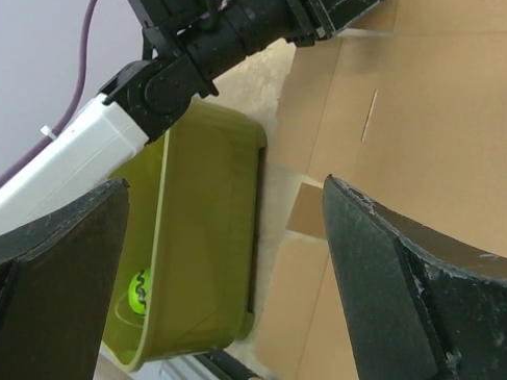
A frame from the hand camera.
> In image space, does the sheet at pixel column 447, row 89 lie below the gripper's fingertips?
No.
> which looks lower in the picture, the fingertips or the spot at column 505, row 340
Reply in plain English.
The spot at column 505, row 340 is lower in the picture.
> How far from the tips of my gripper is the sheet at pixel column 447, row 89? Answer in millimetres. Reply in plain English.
313 mm away.
